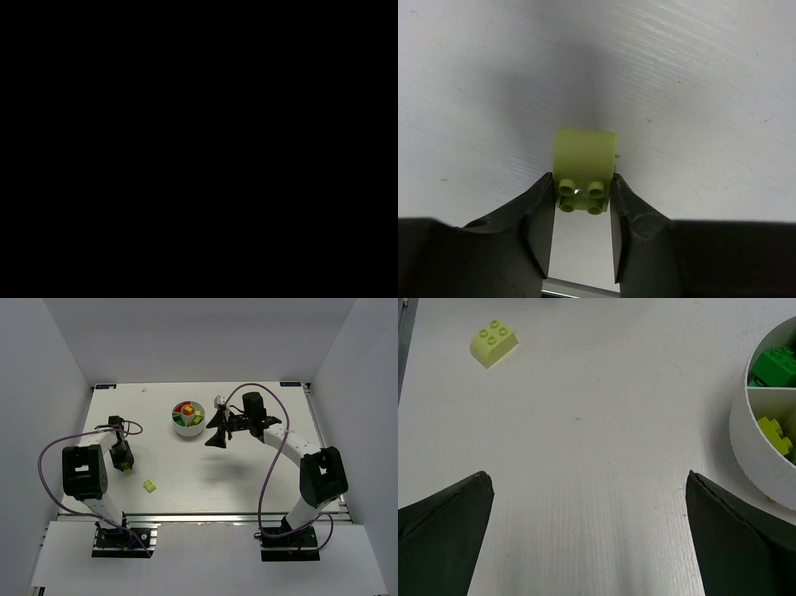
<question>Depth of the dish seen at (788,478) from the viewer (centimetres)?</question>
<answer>23.9 cm</answer>
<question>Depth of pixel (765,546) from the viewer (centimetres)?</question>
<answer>7.9 cm</answer>
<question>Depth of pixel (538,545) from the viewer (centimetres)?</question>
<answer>32.3 cm</answer>
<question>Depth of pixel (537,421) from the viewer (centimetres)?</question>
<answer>37.1 cm</answer>
